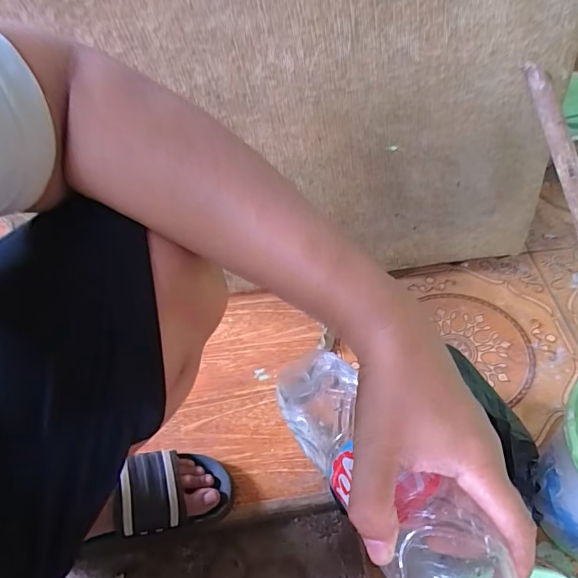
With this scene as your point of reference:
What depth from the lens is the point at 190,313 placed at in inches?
13.35

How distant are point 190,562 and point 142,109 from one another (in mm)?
524

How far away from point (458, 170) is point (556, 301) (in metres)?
0.321

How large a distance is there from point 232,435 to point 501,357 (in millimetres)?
431

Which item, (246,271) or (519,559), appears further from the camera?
(246,271)

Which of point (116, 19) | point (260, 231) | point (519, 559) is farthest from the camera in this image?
point (116, 19)

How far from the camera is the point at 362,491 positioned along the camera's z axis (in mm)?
200

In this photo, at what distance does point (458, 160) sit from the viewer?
1.976ft

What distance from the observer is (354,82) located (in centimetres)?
54.0

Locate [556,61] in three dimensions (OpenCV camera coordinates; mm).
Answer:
(294, -240, 515)

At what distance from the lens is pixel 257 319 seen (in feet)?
2.581

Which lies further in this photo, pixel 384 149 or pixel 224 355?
pixel 224 355

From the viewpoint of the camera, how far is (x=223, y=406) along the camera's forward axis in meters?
0.674

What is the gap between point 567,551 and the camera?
443mm

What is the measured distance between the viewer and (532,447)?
0.420m

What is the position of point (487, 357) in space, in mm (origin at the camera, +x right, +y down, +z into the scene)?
(317, 109, 676)

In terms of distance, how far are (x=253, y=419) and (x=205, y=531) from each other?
0.164m

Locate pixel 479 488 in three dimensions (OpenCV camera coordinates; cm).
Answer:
(9.5, 9.9, 20.0)

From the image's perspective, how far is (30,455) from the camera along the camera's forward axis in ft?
1.101

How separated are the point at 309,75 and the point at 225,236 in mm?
330

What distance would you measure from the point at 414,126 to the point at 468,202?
0.140 m

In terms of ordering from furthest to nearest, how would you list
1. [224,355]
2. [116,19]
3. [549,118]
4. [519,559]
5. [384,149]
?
[224,355] > [384,149] > [116,19] > [549,118] > [519,559]

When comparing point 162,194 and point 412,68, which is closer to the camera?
point 162,194
